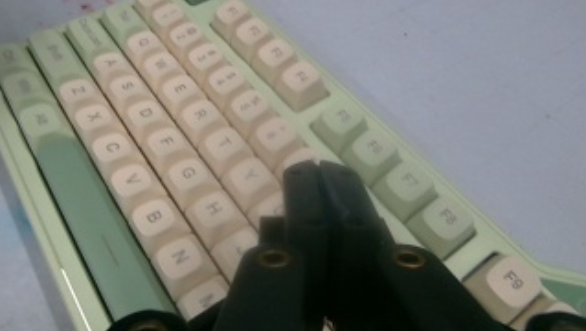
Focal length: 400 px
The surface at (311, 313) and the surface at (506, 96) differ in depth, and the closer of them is the surface at (311, 313).
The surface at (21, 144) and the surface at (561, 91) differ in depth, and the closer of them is the surface at (21, 144).
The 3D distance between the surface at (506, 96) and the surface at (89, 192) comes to 228 millimetres.
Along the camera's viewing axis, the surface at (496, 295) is 127 millimetres out.
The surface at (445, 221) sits 139 millimetres from the camera.
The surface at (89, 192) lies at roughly 146 millimetres from the camera.
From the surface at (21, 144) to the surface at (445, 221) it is 170 millimetres.
